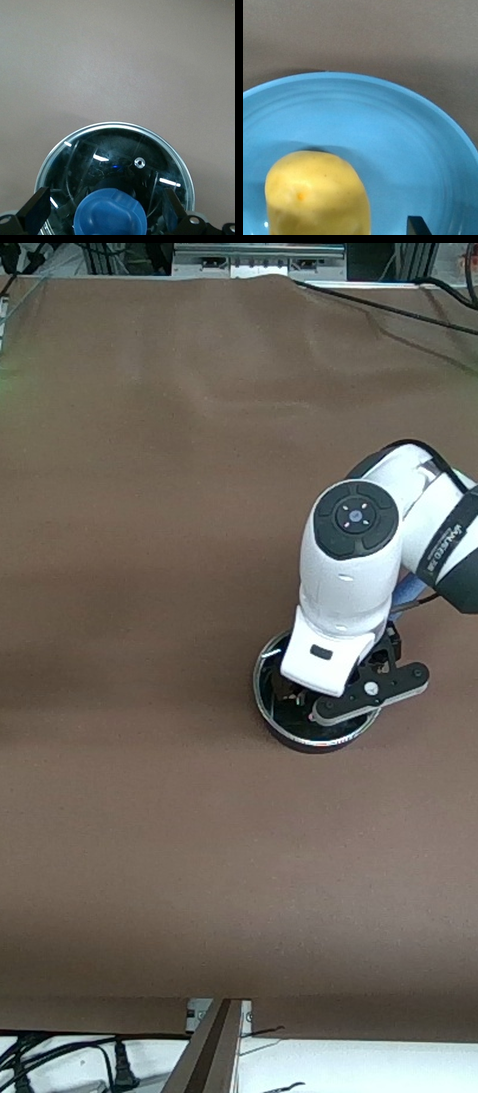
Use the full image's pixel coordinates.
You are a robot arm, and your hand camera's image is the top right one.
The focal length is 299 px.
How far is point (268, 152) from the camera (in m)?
0.18
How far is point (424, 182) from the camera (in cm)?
19.0
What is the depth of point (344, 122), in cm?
17.8
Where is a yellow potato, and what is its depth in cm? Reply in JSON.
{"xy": [317, 224], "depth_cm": 15.2}
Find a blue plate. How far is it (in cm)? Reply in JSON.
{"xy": [416, 136], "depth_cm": 18.0}
